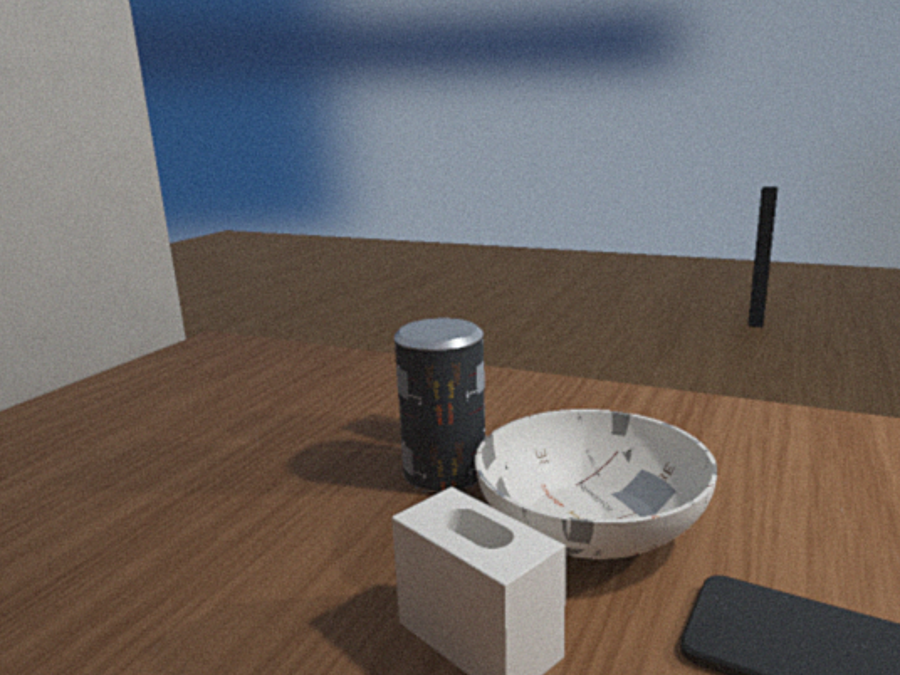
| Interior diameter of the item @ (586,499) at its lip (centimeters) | 15.3 |
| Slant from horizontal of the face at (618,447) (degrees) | 55 |
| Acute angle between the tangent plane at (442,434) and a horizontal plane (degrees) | 90 |
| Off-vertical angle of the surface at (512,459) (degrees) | 33 |
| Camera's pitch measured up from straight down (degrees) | 72 |
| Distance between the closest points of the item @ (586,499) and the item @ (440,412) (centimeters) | 1.9 |
